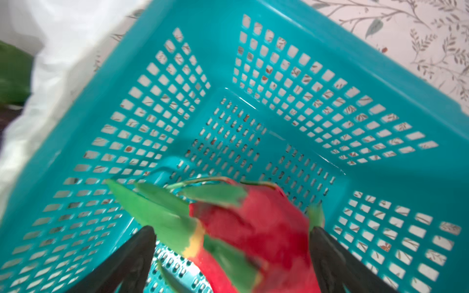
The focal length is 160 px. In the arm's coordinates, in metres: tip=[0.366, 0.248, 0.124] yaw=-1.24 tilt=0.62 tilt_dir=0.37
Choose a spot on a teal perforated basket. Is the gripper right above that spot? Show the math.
Teal perforated basket: pixel (240, 88)
Where the gripper would land: (235, 203)
Error right in the picture ≈ 0.005 m
Error up in the picture ≈ 0.125 m
Picture right, in the arm's axes = (cos(yaw), sin(yaw)) = (cos(-1.24), sin(-1.24)) = (0.325, -0.946)
Picture up, in the arm's axes = (-sin(yaw), cos(yaw)) = (0.946, 0.325)
Move = error right * picture right + error up * picture up = 0.005 * (0.325, -0.946) + 0.125 * (0.946, 0.325) = (0.120, 0.036) m
New position = tip + move = (0.366, 0.248) + (0.120, 0.036) = (0.486, 0.284) m
Length of the move = sqrt(0.120^2 + 0.036^2) = 0.125 m
Lined up (within 0.02 m)? 0.125 >= 0.02, so no
